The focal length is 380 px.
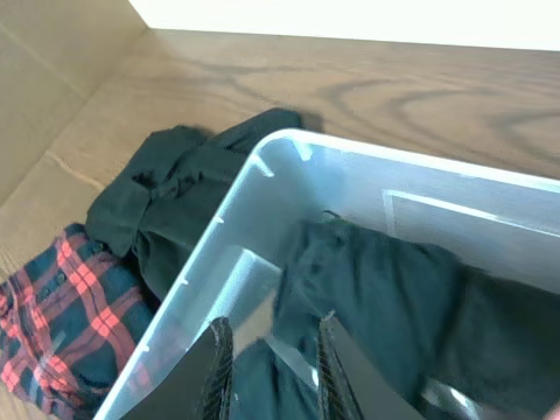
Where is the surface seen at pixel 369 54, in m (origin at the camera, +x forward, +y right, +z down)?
(0.485, 0.114, -0.200)

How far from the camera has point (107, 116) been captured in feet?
2.232

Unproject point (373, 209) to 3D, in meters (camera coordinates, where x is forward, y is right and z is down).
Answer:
(0.305, 0.075, 0.000)

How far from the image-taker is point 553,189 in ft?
0.655

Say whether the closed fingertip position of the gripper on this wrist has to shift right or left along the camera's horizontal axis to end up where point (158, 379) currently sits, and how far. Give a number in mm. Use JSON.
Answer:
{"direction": "left", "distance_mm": 84}

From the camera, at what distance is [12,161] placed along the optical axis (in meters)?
0.686

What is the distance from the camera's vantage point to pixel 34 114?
689 millimetres

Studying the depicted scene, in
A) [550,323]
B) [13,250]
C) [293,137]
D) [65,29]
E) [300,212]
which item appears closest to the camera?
[550,323]

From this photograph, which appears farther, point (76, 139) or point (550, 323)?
point (76, 139)

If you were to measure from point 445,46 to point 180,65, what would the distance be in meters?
0.432

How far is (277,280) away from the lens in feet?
1.066

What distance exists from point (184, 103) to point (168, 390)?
0.585m

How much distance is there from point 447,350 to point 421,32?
0.377m

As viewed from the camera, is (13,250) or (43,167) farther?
(43,167)

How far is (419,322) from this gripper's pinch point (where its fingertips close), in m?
0.157

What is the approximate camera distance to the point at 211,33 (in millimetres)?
668

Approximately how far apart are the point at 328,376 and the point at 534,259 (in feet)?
0.784

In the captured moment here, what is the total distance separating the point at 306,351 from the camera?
0.839 feet

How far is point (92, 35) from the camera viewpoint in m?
0.719

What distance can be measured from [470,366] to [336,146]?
16.2 centimetres

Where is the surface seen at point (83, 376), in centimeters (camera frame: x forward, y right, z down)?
(37.5, -19.8, 16.7)

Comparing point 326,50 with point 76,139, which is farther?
point 76,139

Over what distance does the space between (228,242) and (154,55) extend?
57.2 centimetres

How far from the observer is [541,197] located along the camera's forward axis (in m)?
0.207

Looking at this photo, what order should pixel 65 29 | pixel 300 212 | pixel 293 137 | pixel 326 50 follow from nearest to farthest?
pixel 293 137 < pixel 300 212 < pixel 326 50 < pixel 65 29

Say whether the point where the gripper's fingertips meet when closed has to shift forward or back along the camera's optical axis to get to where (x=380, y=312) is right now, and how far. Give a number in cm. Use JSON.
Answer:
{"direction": "forward", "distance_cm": 13.7}

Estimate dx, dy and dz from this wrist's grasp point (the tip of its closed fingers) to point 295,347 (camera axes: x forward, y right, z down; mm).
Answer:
(165, 12, 60)
